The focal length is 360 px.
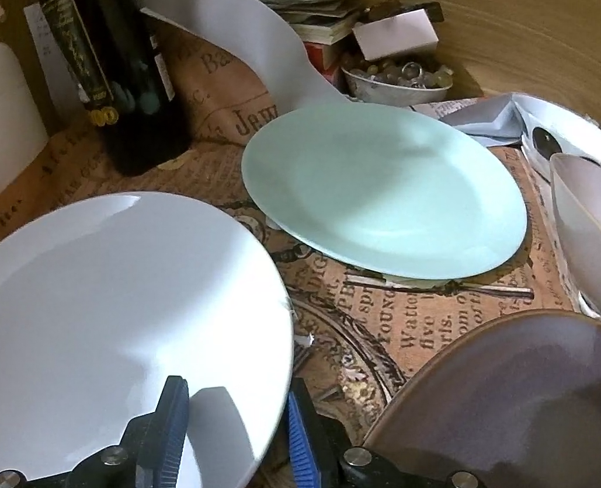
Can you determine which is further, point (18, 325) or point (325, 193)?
point (325, 193)

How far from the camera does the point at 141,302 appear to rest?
152 millimetres

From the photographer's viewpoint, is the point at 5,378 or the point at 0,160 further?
the point at 0,160

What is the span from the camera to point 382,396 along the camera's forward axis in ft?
0.41

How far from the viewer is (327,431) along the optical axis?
0.275ft

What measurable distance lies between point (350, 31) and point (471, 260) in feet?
0.77

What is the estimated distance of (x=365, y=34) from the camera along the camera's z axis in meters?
0.28

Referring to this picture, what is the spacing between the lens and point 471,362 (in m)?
0.11

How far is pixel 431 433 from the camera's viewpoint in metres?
0.10

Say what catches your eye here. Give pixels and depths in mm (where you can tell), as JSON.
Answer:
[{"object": "mint plate", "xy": [381, 201], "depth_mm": 217}, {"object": "brown plate", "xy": [544, 439]}]

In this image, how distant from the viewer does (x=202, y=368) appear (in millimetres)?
124

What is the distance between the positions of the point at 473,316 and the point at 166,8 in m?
0.28

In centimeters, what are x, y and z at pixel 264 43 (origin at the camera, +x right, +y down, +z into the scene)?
(-2.0, -15.8, 25.1)

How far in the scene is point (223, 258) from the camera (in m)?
0.15

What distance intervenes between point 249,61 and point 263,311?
206 millimetres

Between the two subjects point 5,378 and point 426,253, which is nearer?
point 5,378

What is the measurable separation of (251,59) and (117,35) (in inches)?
3.96

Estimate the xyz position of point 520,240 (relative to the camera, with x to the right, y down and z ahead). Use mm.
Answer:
(125, -7, 178)
